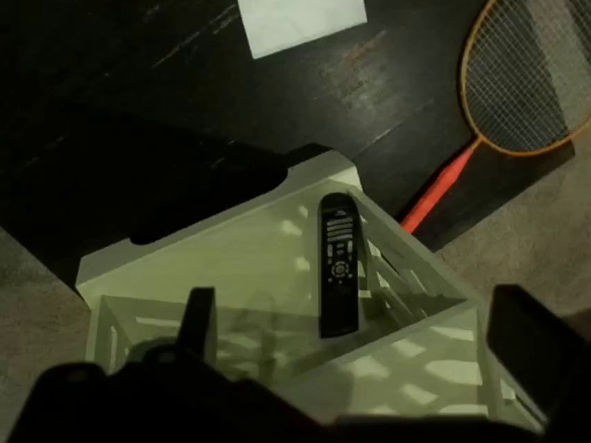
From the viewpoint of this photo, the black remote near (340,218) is 27.3 inches away.
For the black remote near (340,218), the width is 2.0 inches.
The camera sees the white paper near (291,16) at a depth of 27.1 inches.
